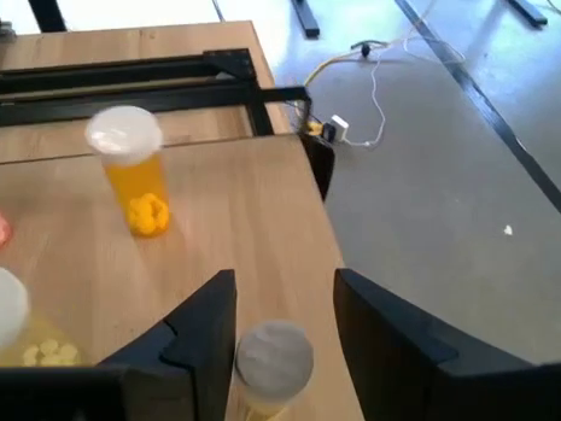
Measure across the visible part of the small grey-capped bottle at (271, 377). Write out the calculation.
Real span ≈ 1.7 cm
Edge pixels: (238, 377), (310, 377)
Span in pixels = 310 - 238 = 72 px
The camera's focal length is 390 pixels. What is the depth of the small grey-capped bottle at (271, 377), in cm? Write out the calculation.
Distance from the camera = focal length × real span / span in pixels = 390 × 1.7 / 72 = 9.2 cm
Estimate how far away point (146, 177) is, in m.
0.159
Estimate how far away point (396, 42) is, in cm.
209.8
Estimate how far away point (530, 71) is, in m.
2.021
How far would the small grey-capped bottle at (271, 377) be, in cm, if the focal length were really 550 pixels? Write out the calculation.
Distance from the camera = focal length × real span / span in pixels = 550 × 1.7 / 72 = 13.0 cm
